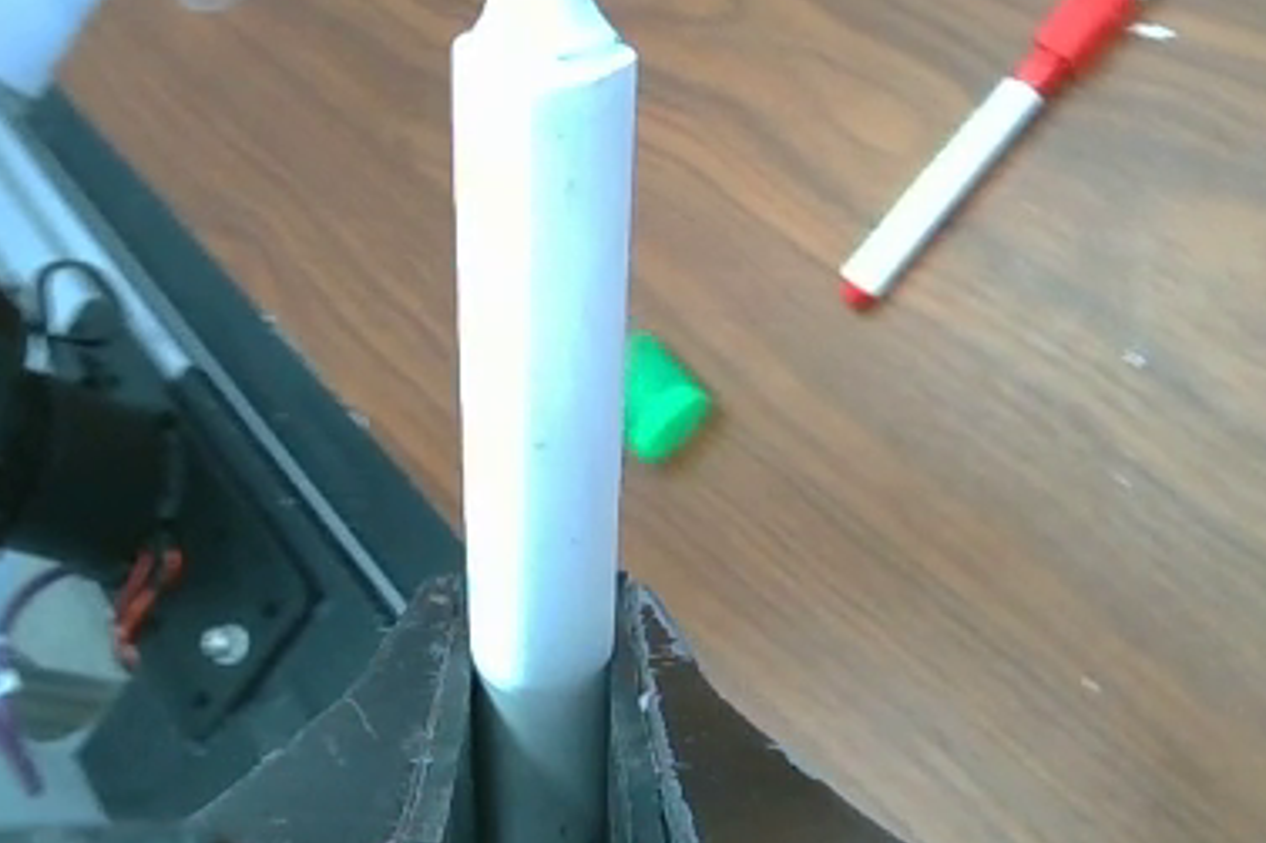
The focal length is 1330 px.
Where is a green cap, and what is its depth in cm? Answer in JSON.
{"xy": [669, 404], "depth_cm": 36.9}
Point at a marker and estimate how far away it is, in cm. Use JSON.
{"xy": [542, 62], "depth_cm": 8.5}
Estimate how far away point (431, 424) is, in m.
0.44
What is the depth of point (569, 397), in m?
0.10
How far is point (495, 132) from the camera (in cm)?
8.8
